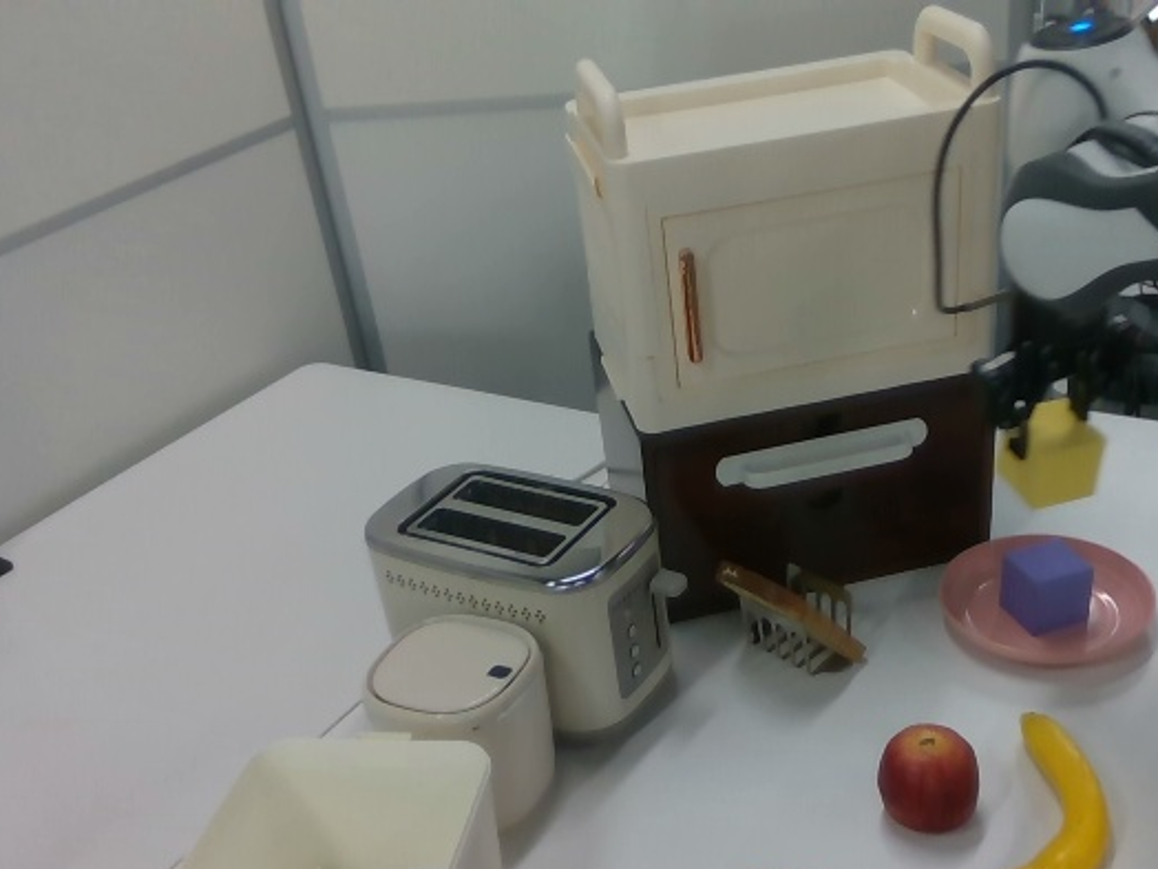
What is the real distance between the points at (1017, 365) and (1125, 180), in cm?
27.7
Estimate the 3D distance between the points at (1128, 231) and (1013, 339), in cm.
26.3
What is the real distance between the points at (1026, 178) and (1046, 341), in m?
0.208
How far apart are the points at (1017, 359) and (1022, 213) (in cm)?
22.7
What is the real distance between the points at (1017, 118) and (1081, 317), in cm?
16.4
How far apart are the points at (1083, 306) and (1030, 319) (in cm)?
17.0
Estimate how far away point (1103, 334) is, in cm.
106.7
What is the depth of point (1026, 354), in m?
1.048
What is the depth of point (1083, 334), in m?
1.019
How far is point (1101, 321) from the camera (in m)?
1.024
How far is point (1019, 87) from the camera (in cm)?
91.1
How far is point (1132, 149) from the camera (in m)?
0.830
